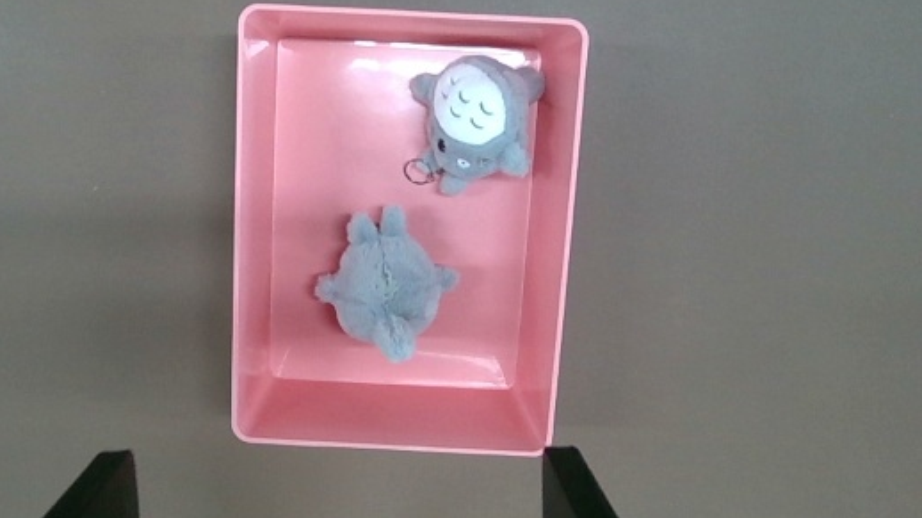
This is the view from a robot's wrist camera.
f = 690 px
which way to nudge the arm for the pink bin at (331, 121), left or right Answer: left
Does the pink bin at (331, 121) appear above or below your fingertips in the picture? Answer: above
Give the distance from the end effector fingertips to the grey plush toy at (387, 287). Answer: roughly 0.366 m
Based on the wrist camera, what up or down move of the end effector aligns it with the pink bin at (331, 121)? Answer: up: 0.084 m
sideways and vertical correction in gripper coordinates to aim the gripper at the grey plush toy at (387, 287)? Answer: right: 0.016 m, then down: 0.043 m
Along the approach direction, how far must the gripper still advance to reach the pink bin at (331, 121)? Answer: roughly 0.428 m
